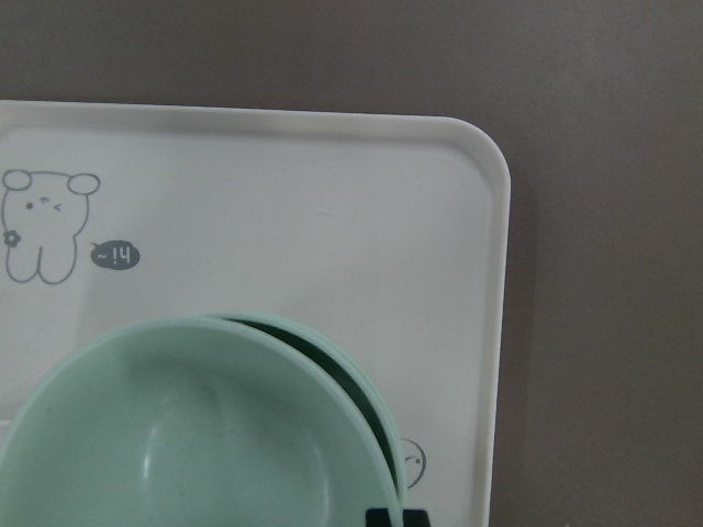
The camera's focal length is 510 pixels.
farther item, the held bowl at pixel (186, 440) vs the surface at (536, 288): The surface at (536, 288).
